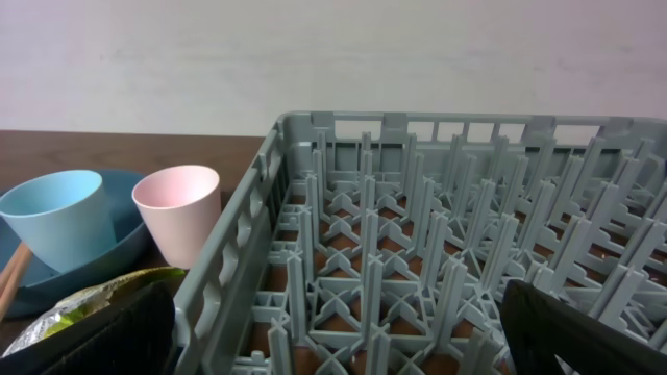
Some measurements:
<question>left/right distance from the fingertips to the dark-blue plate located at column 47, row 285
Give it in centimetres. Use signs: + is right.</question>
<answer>-22.0</answer>
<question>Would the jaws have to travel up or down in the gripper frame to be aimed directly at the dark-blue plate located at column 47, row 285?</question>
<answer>down</answer>
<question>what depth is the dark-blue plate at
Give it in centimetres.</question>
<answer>25.9</answer>
